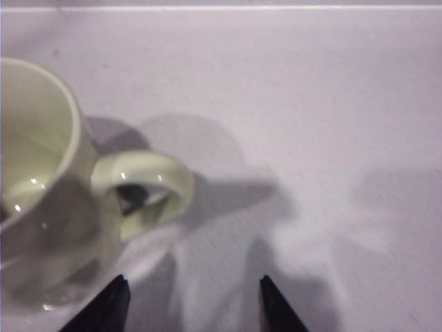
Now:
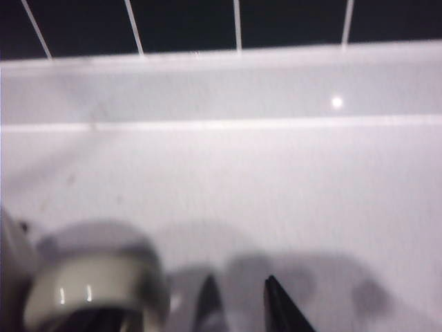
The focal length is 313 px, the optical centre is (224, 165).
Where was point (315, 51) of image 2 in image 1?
out of view
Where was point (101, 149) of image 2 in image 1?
[74, 28]
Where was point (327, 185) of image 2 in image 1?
[265, 54]
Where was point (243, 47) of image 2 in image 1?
out of view
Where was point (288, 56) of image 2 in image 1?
out of view
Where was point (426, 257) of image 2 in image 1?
[325, 94]
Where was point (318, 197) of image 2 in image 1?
[259, 62]
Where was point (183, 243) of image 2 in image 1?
[165, 93]
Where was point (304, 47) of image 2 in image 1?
out of view
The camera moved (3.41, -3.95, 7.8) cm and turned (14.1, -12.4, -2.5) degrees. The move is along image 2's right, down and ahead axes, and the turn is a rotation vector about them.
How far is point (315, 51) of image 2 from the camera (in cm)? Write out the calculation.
Same point in image 1: out of view, so can't triangulate
Depth by eye ≈ 23.0 cm
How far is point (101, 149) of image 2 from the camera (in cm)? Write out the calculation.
Same point in image 1: (74, 28)
Lens distortion: small
Corrected for the turn = (74, 28) rotated by (-14.1, 12.4, 2.5) degrees = (162, 115)
Shift in x = 162 - 101 = 61 px
Pixels from centre = 162 - 224 = -62 px
Depth = (focal length * move right - pixels from centre * move ahead) / shift = (313 * 3.41 - (-62) * 7.8) / 61 = (1067.33 - (-483.6)) / 61 = 1550.93 / 61 = 25.4 cm
